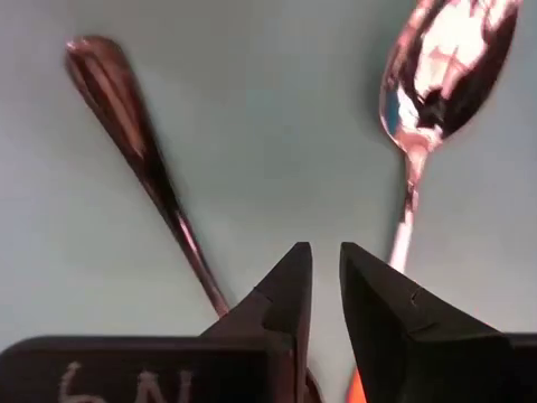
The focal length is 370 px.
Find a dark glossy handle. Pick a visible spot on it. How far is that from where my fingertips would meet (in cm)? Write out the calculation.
Where the fingertips would meet: pixel (333, 261), depth ≈ 10.9 cm
Dark glossy handle: pixel (139, 146), depth ≈ 12.0 cm
Forward = object depth − fingertip depth = 12.0 − 10.9 = 1.1 cm
Right of the fingertips ≈ -6.3 cm
Down from the fingertips ≈ -3.6 cm
Distance = √(forward² + right² + down²) = √(1.1² + (-6.3)² + (-3.6)²) = 7.3 cm
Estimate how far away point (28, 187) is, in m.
0.129
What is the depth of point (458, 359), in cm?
4.8
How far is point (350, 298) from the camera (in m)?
0.093
